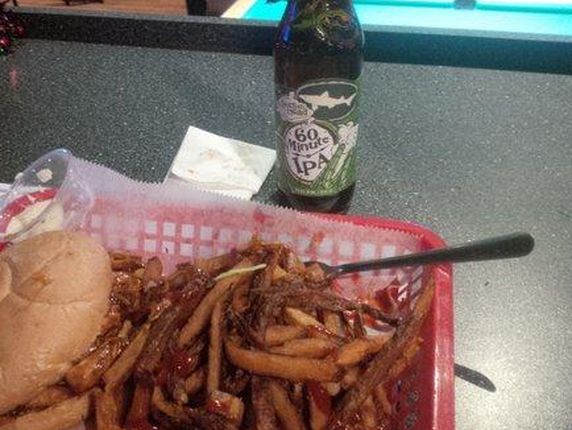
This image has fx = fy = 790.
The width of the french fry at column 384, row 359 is 1.0 cm.
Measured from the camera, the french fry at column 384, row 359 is 40.9 cm away.
